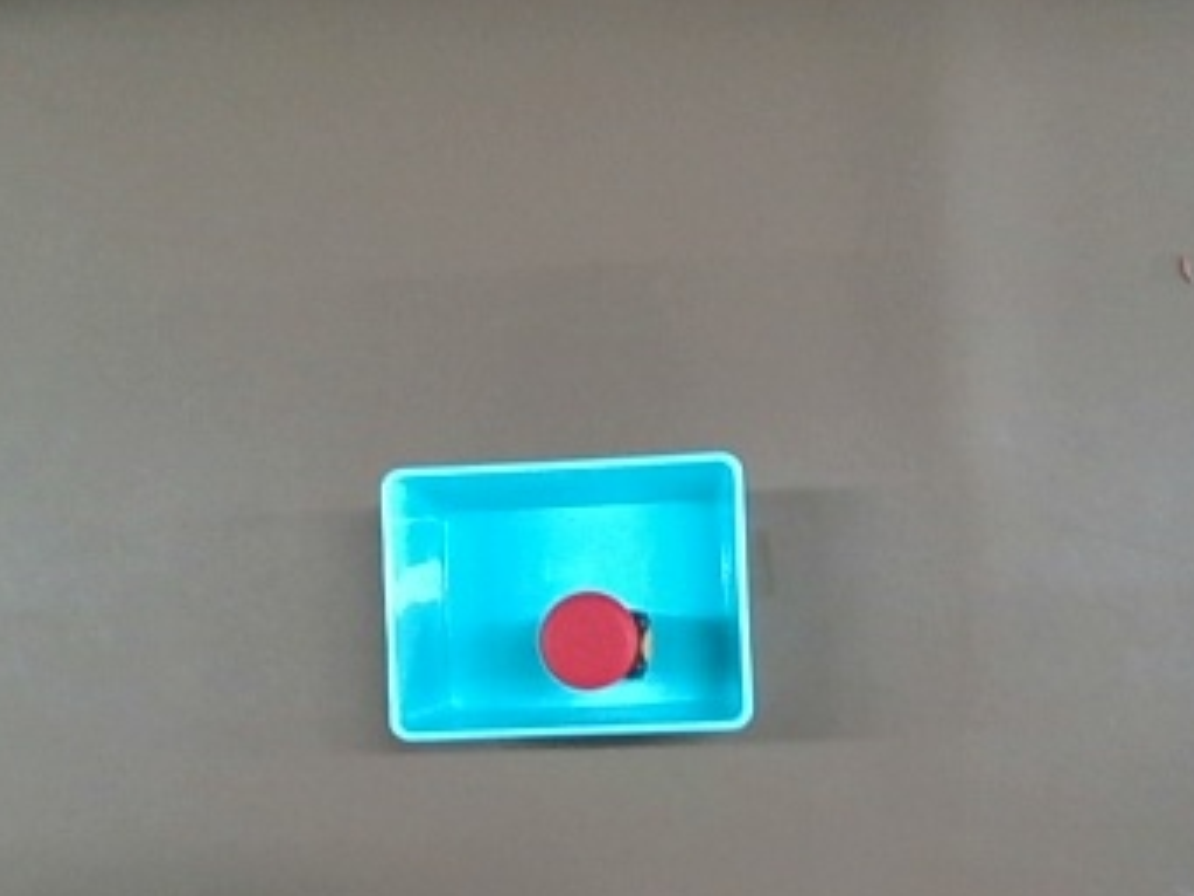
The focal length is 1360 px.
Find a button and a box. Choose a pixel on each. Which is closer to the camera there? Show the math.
Button: at (586, 642), depth ≈ 52.5 cm
Box: at (432, 603), depth ≈ 59.1 cm
Depths: 52.5 < 59.1
Closer to the camera: button
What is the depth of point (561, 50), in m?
0.607
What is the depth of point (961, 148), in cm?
59.3
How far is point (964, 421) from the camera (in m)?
0.591
